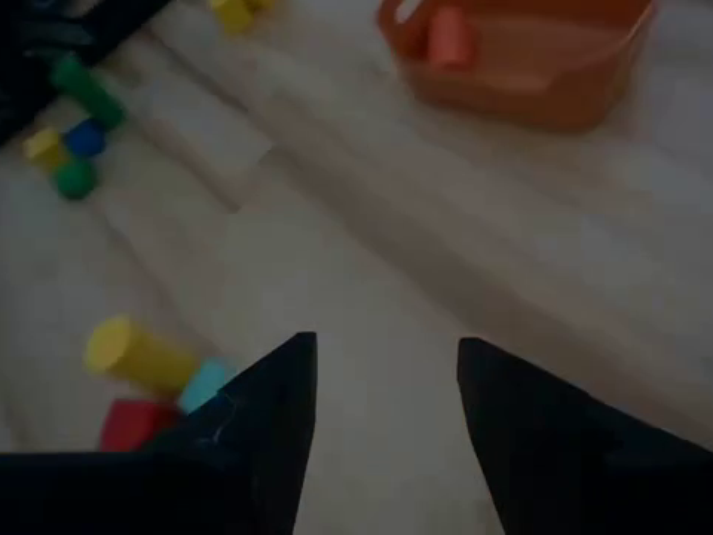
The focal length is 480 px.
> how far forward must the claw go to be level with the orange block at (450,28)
Something like 265 millimetres.
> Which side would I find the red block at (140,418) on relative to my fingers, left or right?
Pretty sure it's left.
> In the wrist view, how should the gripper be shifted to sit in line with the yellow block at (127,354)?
Needs 124 millimetres left and 70 millimetres down to point at the yellow block at (127,354).
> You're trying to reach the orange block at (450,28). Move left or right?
Right, I think.
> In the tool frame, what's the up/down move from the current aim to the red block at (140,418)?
Shift 108 millimetres down to line up.
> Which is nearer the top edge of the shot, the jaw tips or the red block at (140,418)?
The jaw tips are nearer the top of the shot than the red block at (140,418).
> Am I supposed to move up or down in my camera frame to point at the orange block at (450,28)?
I'd say up.
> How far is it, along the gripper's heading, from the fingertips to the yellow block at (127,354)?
120 millimetres.
